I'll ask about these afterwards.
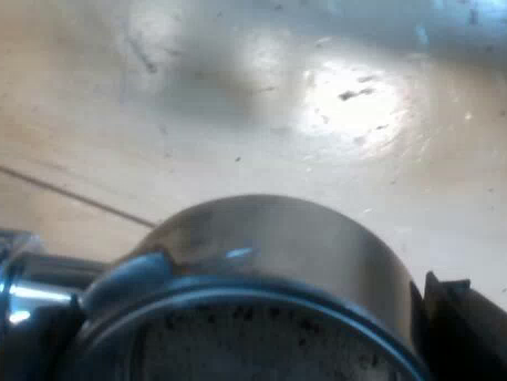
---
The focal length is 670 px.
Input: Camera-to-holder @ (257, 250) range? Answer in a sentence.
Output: From where the picture was taken, the holder @ (257, 250) is about 9.7 centimeters away.
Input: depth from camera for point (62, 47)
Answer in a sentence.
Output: Point (62, 47) is at a depth of 29.5 centimeters.
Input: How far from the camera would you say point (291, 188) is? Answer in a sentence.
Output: The scene depth at point (291, 188) is 26.9 centimeters.
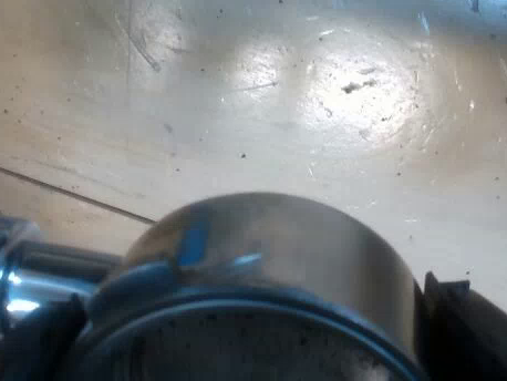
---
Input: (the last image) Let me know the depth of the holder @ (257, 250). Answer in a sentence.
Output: The holder @ (257, 250) appears at a camera distance of 9.7 centimeters.
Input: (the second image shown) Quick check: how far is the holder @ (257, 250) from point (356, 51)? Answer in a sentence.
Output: A straight line from the holder @ (257, 250) to point (356, 51) would be 16.0 centimeters long.
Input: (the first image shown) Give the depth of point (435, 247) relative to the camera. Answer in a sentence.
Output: The scene depth at point (435, 247) is 25.1 centimeters.
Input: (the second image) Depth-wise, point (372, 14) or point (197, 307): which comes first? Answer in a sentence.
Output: Between point (372, 14) and point (197, 307), the lens is nearest to point (197, 307).
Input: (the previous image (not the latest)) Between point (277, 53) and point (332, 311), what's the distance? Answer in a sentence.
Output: Point (332, 311) lies at a distance from point (277, 53) of about 17.7 centimeters.
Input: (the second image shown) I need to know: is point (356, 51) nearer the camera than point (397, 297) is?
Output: no
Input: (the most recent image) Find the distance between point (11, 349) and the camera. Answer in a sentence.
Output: The picture puts point (11, 349) at a depth of 8.8 centimeters.
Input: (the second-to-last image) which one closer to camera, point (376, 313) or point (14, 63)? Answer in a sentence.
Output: Of point (376, 313) and point (14, 63), the lower depth value goes to point (376, 313).
